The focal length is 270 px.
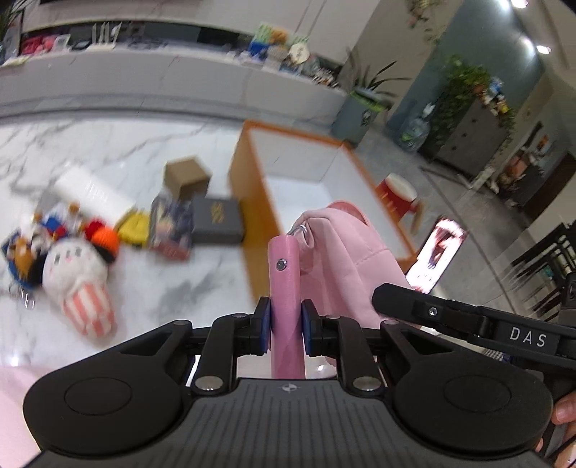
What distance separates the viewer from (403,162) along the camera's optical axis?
7.041ft

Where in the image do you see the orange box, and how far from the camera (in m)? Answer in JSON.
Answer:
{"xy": [252, 202], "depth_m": 0.348}

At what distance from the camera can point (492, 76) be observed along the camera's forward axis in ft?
5.87

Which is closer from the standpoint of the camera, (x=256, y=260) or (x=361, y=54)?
(x=256, y=260)

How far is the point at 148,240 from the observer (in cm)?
30.2

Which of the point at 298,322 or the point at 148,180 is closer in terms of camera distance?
the point at 298,322

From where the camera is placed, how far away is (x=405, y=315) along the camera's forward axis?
0.507ft

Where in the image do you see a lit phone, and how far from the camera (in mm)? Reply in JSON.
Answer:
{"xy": [437, 252], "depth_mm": 398}

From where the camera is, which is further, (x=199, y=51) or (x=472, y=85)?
(x=472, y=85)

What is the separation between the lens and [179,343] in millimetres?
79

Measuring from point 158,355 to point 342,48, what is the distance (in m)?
2.21

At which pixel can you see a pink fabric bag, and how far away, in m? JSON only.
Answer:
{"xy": [346, 259], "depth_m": 0.172}

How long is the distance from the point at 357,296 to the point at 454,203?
2506mm

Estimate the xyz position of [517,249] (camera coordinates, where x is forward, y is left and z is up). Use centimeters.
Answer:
(233.6, -272.5, -11.2)

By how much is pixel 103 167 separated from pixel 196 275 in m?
0.27

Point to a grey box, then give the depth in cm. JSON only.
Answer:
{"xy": [216, 220], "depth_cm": 36.3}

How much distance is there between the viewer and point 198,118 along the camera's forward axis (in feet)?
4.44

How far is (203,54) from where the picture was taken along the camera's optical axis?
1322 millimetres

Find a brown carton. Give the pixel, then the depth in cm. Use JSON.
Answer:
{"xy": [187, 176], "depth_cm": 38.1}

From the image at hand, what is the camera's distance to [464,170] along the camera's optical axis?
107.63 inches

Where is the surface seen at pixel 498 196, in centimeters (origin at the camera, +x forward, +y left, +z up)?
(344.4, -352.6, 72.9)

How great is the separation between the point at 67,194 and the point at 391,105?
2.62 meters
